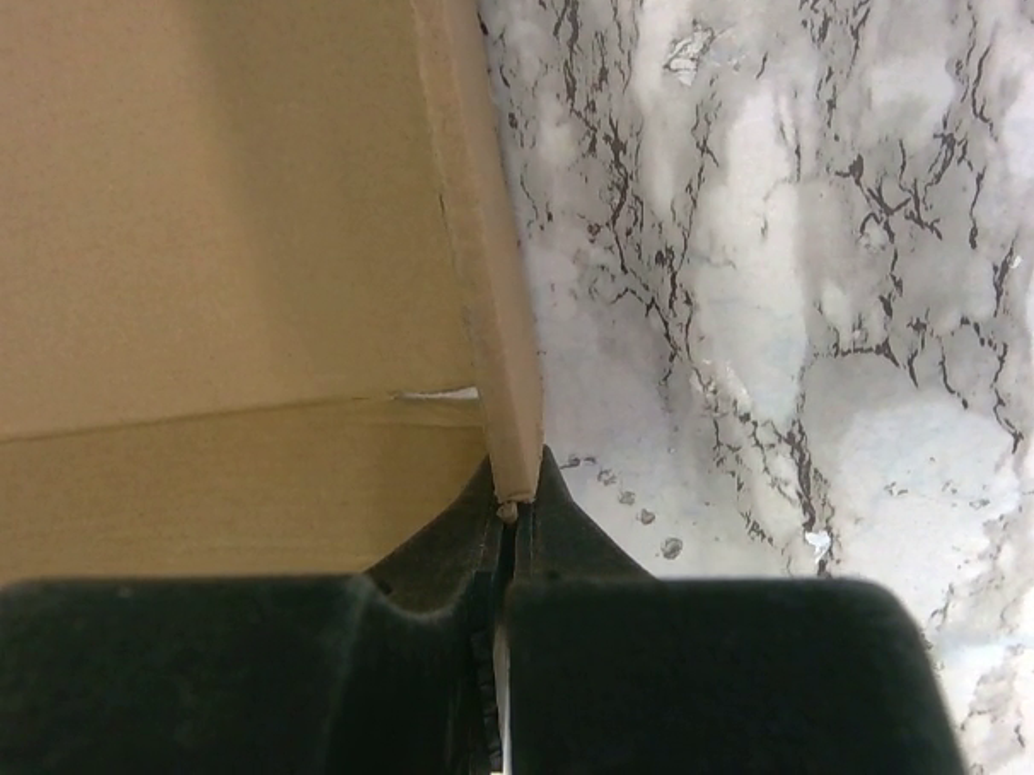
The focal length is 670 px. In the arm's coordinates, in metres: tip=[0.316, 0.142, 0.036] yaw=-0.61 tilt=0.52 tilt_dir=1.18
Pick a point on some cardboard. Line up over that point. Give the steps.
Cardboard: at (260, 236)
Spot straight below the gripper: (541, 411)
Offset right in the image ≈ -0.067 m
Offset up in the image ≈ 0.046 m
Image right, in the arm's axes = (cos(yaw), sin(yaw)) = (cos(-0.61), sin(-0.61)) = (0.820, -0.573)
Image up, in the arm's axes = (-sin(yaw), cos(yaw)) = (0.573, 0.820)
Move = offset right × image right + offset up × image up = -0.067 × (0.820, -0.573) + 0.046 × (0.573, 0.820) = (-0.029, 0.076) m
New position = tip + move = (0.316, 0.142) + (-0.029, 0.076) = (0.287, 0.218) m
Distance to move = √((-0.029)² + 0.076²) = 0.081 m
Lined up before moving (within 0.02 m)? 0.081 ≥ 0.02, so no
